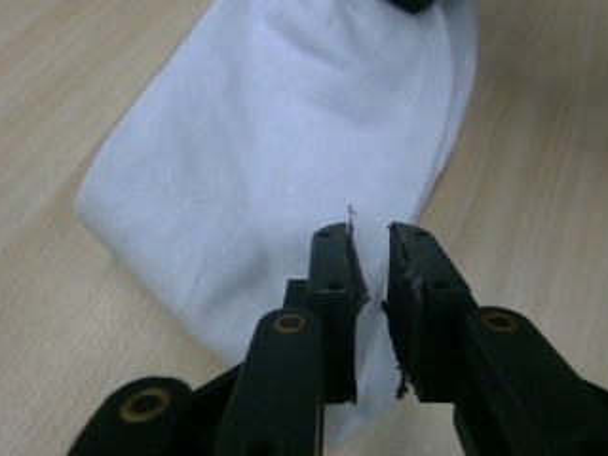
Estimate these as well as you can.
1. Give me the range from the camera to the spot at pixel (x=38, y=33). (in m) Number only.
0.15
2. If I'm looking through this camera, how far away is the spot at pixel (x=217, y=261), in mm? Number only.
120
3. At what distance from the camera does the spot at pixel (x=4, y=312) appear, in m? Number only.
0.12
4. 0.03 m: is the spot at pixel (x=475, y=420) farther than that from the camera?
yep
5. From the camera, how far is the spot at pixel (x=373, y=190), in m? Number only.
0.14
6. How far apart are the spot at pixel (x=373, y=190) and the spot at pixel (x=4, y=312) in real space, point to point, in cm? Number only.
11
